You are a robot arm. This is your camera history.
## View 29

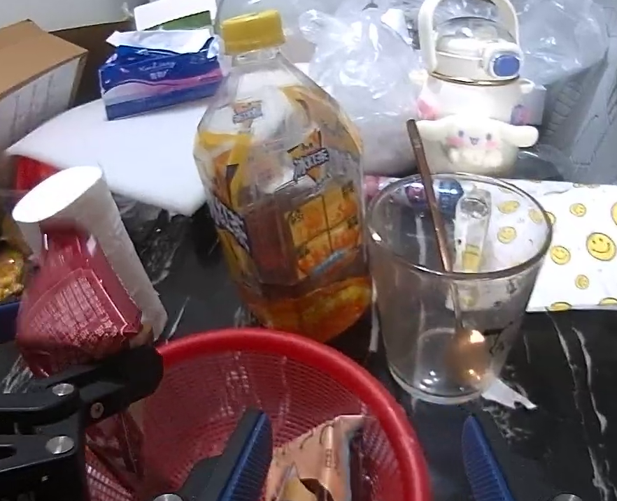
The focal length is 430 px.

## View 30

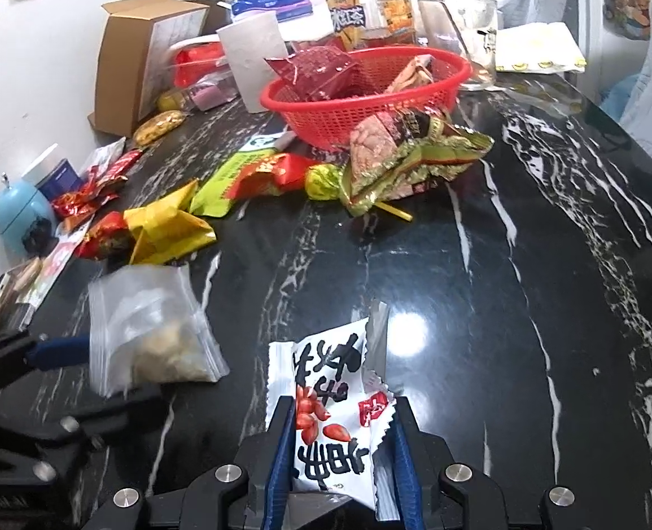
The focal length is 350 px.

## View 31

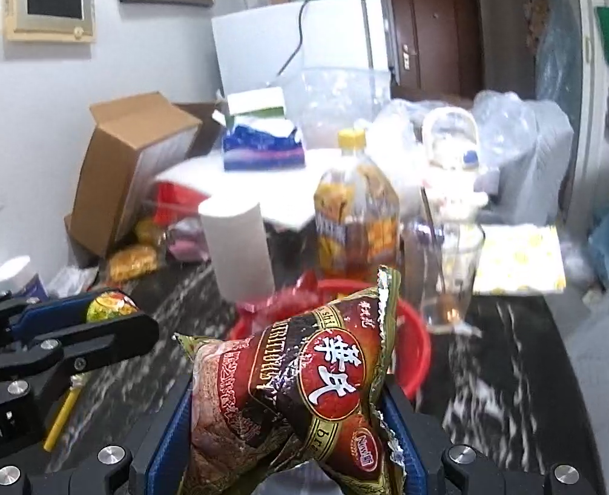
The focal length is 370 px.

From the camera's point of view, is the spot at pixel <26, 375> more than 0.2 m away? No.
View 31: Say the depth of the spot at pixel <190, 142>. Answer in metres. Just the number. 0.703
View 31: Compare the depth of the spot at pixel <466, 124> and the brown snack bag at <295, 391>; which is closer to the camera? brown snack bag at <295, 391>
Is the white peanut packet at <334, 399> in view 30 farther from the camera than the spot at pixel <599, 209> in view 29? No.
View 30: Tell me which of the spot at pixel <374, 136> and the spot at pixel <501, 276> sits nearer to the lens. spot at pixel <501, 276>
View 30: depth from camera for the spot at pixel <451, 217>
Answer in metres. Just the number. 0.197
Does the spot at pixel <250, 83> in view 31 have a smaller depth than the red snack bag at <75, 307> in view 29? No.
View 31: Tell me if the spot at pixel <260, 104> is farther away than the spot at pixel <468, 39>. No.
